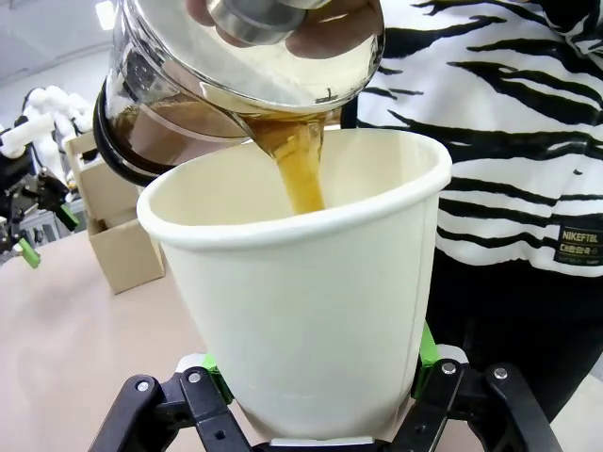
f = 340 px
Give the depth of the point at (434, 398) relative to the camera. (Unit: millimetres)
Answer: It's about 81 mm away.
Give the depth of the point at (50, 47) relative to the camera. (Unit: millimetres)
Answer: It's about 3706 mm away.
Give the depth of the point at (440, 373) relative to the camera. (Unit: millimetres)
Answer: It's about 91 mm away.
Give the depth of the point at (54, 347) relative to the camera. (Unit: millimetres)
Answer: It's about 327 mm away.
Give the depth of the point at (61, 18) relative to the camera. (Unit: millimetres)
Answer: It's about 3130 mm away.
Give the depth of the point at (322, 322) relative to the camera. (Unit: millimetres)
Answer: It's about 68 mm away.
